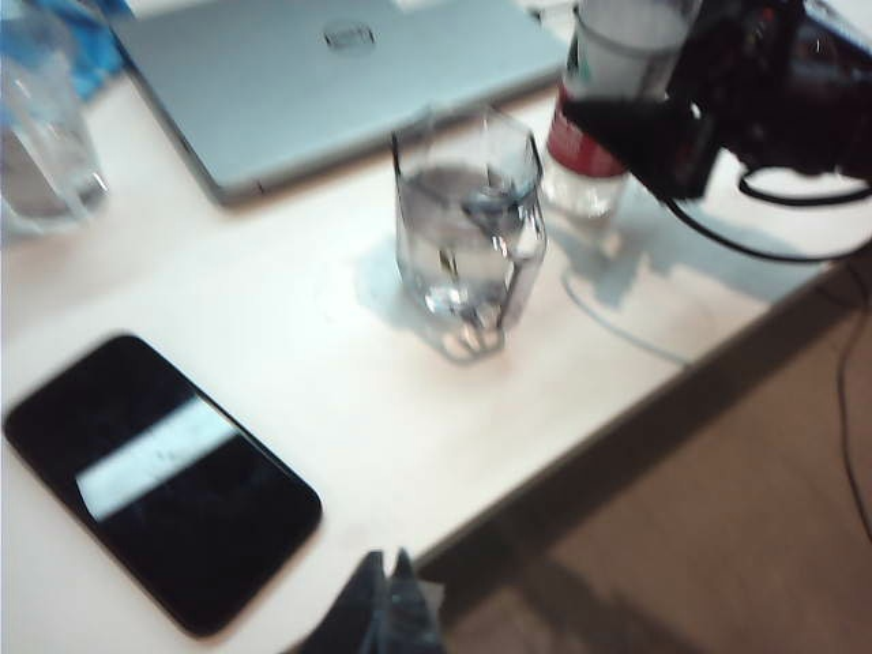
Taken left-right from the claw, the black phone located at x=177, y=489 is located 126 millimetres to the left.
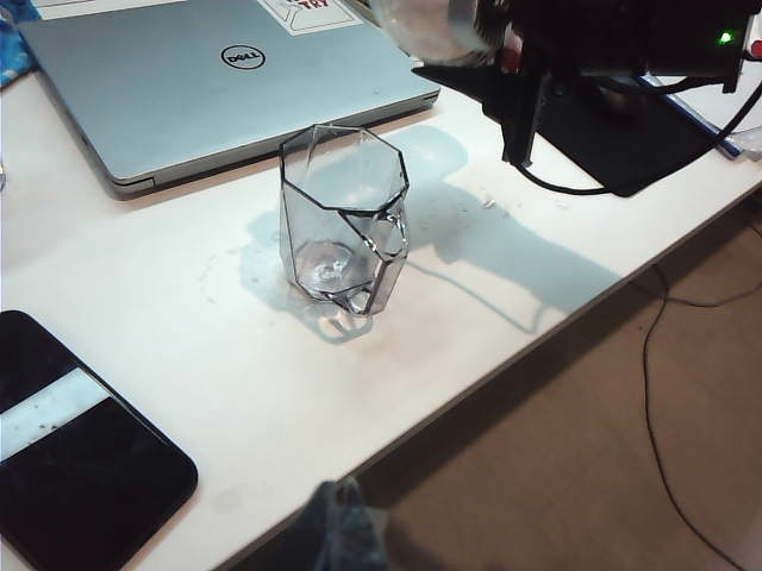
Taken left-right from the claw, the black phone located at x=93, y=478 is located 147 millimetres to the left.
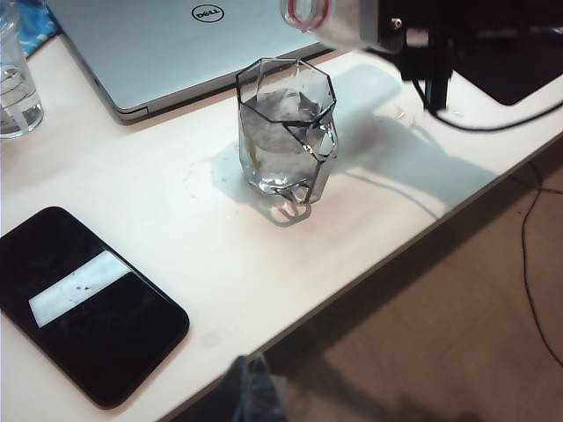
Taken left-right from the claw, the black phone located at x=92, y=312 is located 136 millimetres to the left.
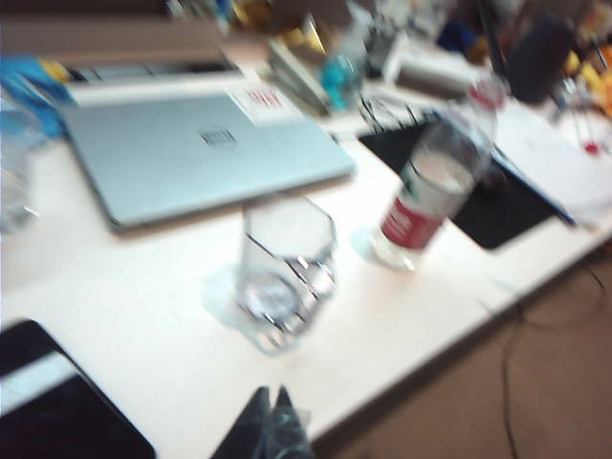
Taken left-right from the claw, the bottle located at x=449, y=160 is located 131 millimetres to the right.
